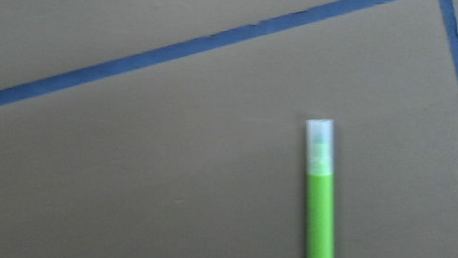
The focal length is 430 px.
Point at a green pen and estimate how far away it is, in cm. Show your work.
Position in the image: (319, 129)
Edge pixels: (307, 212), (332, 212)
Apparent span = 332 - 307 = 25 px
Real span ≈ 1.8 cm
Distance = focal length × real span / apparent span = 430 × 1.8 / 25 = 31.0 cm
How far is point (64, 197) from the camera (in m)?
0.283
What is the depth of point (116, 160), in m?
0.285
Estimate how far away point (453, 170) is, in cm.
30.3
